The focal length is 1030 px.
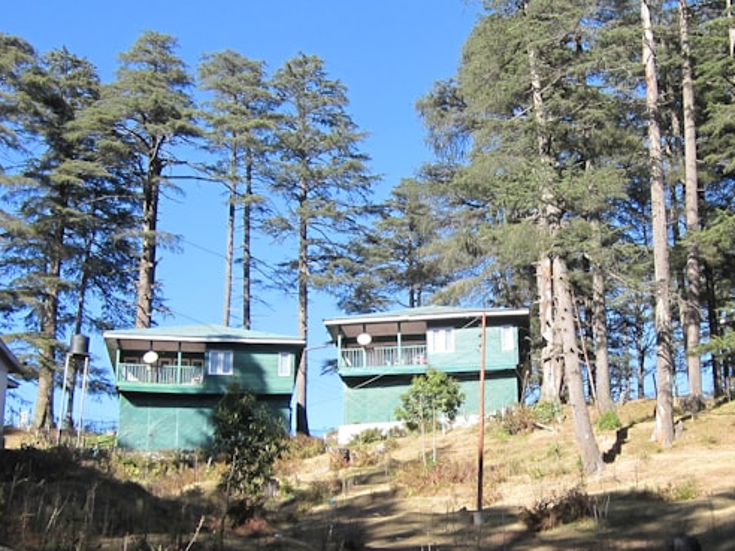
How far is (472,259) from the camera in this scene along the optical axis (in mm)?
41137

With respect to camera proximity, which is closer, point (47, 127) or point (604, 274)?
point (604, 274)

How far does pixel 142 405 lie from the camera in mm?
43617

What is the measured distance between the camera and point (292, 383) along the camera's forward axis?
44.0 m

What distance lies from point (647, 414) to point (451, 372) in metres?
11.1

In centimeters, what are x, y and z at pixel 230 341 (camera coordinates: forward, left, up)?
(4354, 554, -276)

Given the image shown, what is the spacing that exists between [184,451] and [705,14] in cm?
2548

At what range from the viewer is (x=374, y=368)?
143ft

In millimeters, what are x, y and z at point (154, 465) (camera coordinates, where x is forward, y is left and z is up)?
(35419, 7090, -6407)

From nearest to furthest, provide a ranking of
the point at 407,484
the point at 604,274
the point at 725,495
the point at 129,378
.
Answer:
the point at 725,495 < the point at 407,484 < the point at 604,274 < the point at 129,378

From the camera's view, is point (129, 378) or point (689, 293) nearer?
point (689, 293)

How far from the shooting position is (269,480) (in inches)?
971

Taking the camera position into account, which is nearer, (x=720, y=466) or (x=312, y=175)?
(x=720, y=466)

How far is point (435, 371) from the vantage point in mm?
38890

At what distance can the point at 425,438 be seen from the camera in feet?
120

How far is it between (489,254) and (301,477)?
40.3ft

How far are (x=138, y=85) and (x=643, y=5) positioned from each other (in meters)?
24.4

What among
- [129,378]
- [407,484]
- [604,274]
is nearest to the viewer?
[407,484]

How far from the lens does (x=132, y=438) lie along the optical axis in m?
43.4

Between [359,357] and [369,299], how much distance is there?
6.27 metres

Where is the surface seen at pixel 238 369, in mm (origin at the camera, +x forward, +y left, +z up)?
(43661, 5282, -3944)

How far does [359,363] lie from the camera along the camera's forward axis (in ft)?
145

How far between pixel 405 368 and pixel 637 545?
25.2 m
